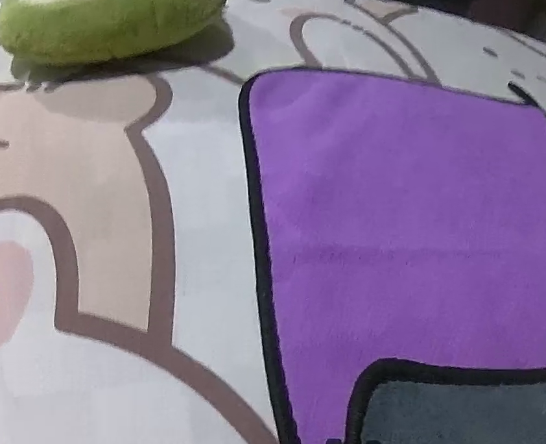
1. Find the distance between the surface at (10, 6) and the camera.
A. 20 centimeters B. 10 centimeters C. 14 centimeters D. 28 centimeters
D. 28 centimeters
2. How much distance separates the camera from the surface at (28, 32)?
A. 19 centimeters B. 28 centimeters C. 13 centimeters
B. 28 centimeters
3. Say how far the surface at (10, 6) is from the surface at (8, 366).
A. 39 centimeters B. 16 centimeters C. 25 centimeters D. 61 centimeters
C. 25 centimeters
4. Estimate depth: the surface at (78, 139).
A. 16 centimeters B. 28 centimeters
B. 28 centimeters
